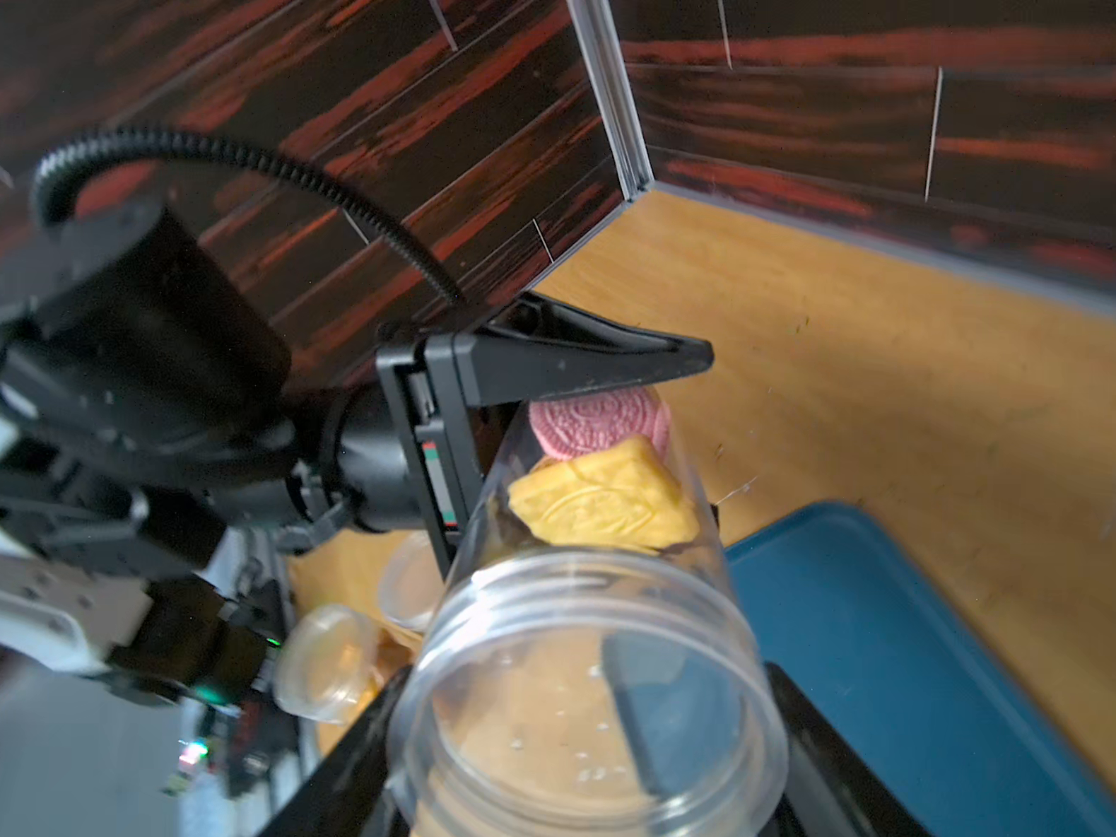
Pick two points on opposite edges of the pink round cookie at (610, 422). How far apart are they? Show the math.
Real span ≈ 4.0 cm
Endpoints: (531, 425), (670, 421)
Apparent span = √((670 - 531)² + (425 - 421)²) = 139 px
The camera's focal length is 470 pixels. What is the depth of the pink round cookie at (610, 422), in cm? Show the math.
Depth = focal length · real span / apparent span = 470 · 4.0 / 139 = 13.5 cm
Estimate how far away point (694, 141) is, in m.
0.659
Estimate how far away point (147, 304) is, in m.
0.128
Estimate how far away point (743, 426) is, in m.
0.440
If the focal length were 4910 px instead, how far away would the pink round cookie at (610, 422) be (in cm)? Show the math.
Depth = focal length · real span / apparent span = 4910 · 4.0 / 139 = 141.3 cm
